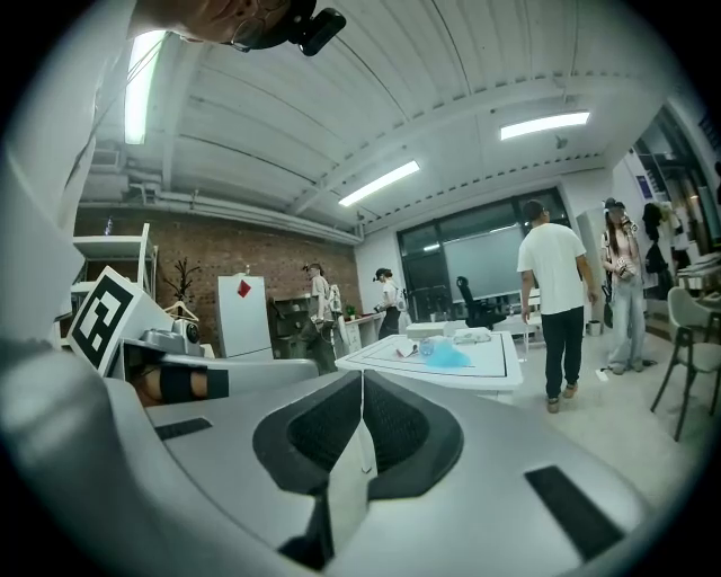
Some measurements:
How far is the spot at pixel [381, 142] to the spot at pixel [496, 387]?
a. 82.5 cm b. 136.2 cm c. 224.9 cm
c
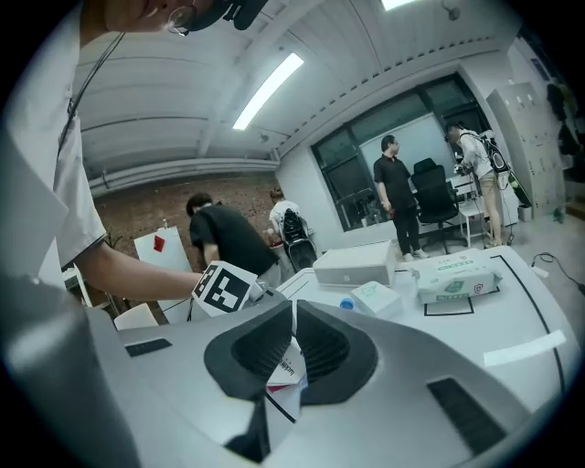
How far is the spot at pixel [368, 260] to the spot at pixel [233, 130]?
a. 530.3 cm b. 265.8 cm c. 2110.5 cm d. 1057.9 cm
b
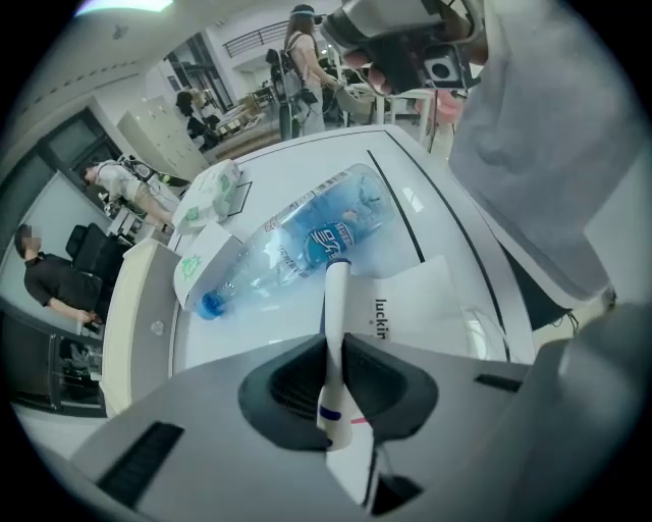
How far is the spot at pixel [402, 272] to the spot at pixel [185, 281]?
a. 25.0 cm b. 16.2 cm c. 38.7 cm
a
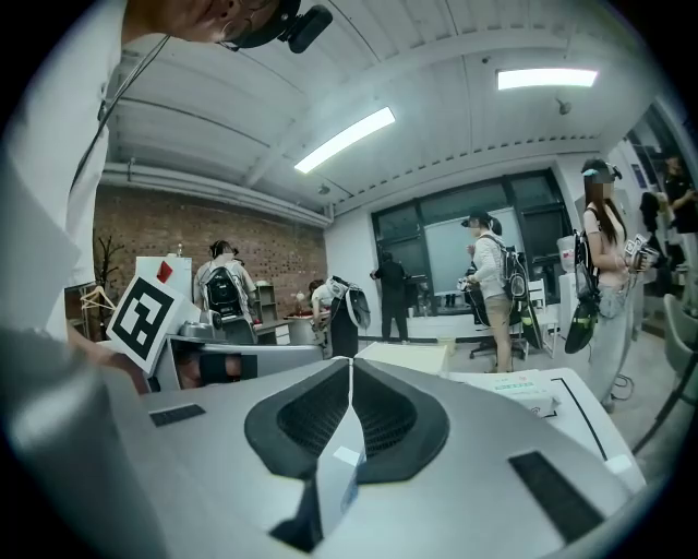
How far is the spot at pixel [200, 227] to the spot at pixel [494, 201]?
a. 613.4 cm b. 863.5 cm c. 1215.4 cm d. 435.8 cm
d
